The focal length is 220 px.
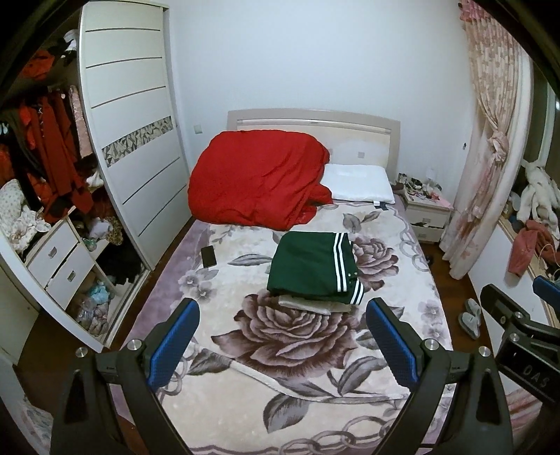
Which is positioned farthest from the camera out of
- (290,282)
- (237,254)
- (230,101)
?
(230,101)

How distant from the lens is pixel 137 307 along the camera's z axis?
4.037 feet

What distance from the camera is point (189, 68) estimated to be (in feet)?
3.897

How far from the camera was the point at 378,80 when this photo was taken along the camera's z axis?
1.099 m

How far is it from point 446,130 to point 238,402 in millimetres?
2123

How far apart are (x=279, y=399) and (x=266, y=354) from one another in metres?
0.166

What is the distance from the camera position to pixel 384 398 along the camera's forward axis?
481 mm

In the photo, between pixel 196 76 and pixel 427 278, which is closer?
pixel 427 278

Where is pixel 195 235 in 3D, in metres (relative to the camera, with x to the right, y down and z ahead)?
(-0.462, -0.012, 1.110)

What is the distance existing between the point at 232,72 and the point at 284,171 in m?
0.941

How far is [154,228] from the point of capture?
145.1 centimetres

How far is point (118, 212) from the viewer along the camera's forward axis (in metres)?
1.093

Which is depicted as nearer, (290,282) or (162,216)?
(290,282)

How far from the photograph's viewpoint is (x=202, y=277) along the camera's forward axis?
90.0 centimetres

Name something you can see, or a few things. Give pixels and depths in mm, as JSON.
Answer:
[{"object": "bed", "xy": [217, 290], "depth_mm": 842}, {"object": "green folded garment", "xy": [315, 267], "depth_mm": 724}]

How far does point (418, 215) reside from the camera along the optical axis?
1371 millimetres

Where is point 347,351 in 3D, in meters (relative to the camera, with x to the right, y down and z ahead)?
(0.230, 0.390, 0.630)

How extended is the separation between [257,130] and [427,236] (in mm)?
1552
